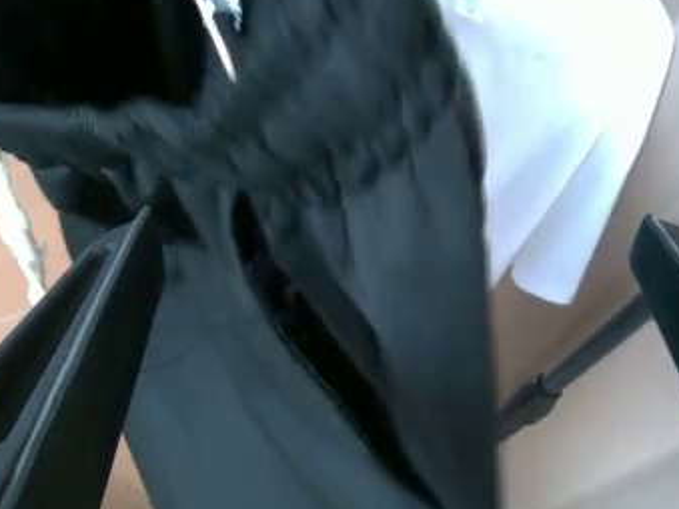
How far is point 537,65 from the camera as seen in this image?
0.59 meters

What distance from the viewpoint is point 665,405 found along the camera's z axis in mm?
751

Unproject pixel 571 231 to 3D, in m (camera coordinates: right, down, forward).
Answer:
(0.253, -0.025, 0.705)

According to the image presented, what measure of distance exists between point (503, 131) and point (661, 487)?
49.9cm

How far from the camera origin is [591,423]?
845 millimetres

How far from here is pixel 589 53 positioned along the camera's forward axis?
22.72 inches

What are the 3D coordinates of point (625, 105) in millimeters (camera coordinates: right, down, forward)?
(267, -140, 602)

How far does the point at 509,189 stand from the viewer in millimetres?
715

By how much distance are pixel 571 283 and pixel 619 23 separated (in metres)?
0.30

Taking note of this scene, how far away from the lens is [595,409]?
0.82 metres

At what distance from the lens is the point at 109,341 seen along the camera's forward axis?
115mm

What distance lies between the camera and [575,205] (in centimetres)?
68.9

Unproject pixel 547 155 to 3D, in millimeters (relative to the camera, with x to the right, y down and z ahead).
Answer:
(215, -103, 669)

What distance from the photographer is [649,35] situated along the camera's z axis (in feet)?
1.81
